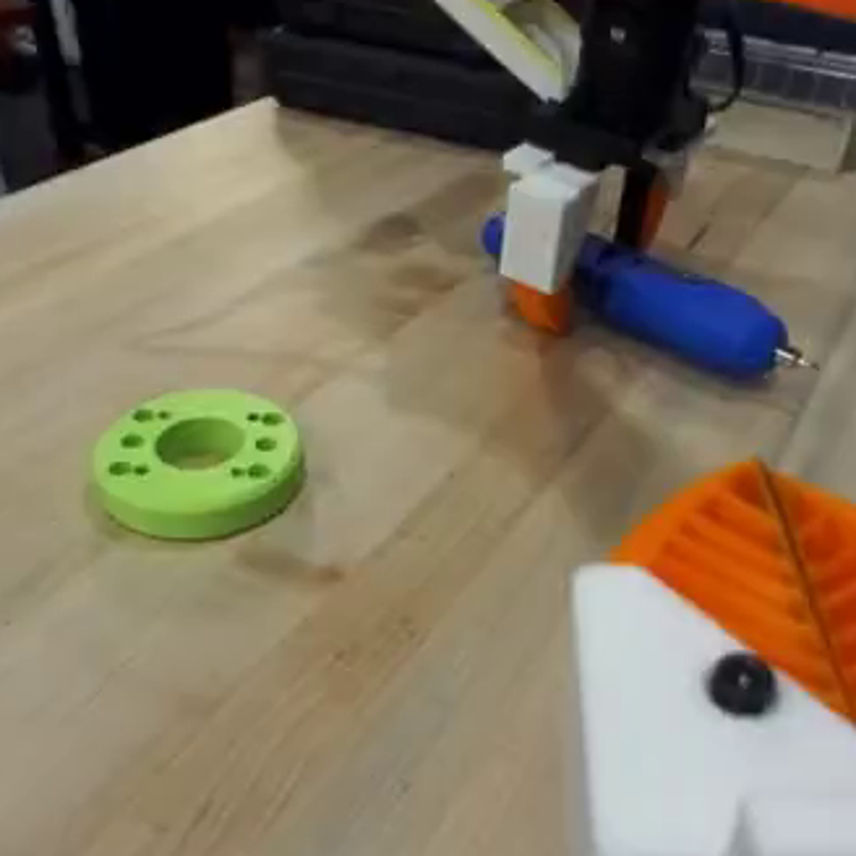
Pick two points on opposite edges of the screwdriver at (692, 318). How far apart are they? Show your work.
Actual span ≈ 4.5 cm
Opposite edges: (678, 354), (708, 279)
Span in the image = √((708 − 678)² + (354 − 279)²) = 81 px
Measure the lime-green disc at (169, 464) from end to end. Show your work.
Actual span ≈ 8.8 cm
Opposite edges: (92, 464), (304, 464)
Span in the image = 304 − 92 = 212 px
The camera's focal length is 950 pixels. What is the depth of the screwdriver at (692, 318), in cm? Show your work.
Depth = focal length × actual span / span in the image = 950 × 4.5 / 81 = 52.8 cm
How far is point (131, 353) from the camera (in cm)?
51.2
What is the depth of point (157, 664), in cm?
35.2
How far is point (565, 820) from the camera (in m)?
0.315
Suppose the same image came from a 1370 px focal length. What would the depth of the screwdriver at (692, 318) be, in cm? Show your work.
Depth = focal length × actual span / span in the image = 1370 × 4.5 / 81 = 76.1 cm
